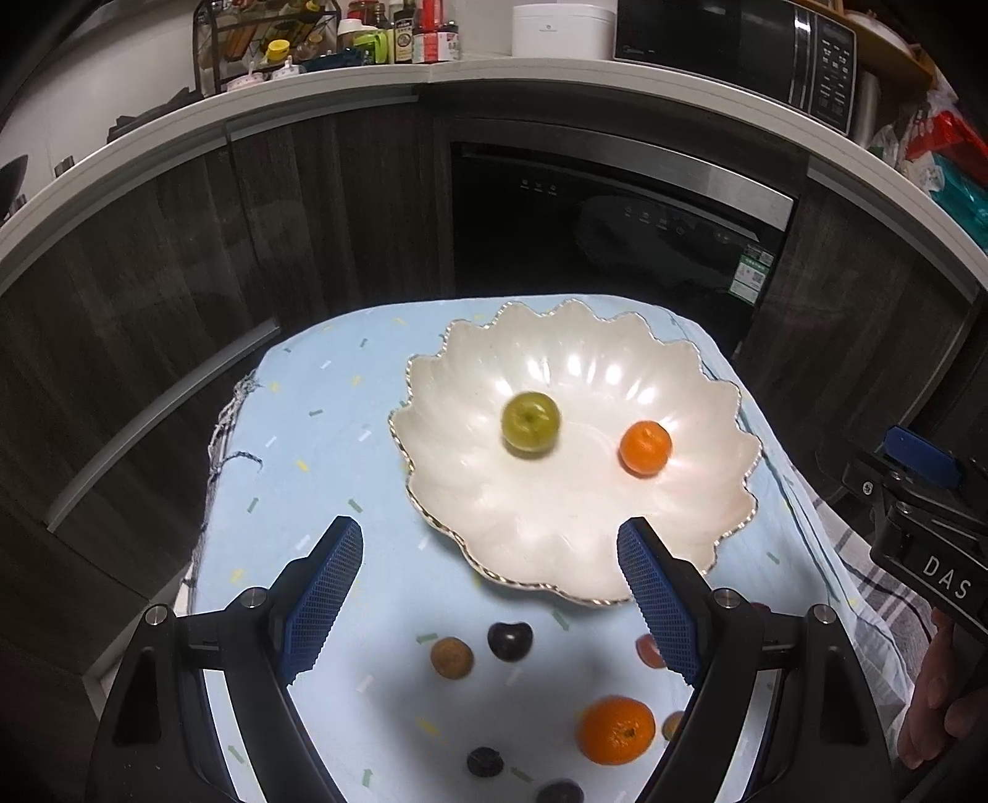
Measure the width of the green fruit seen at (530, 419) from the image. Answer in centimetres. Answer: About 4.5 centimetres
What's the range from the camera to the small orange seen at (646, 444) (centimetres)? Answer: About 27.9 centimetres
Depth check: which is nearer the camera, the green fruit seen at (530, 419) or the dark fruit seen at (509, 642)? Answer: The dark fruit
